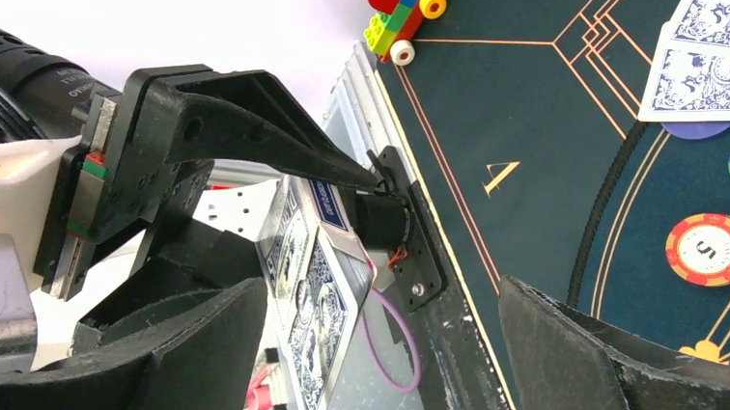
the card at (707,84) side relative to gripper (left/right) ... right
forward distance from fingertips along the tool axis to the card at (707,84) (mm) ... 144
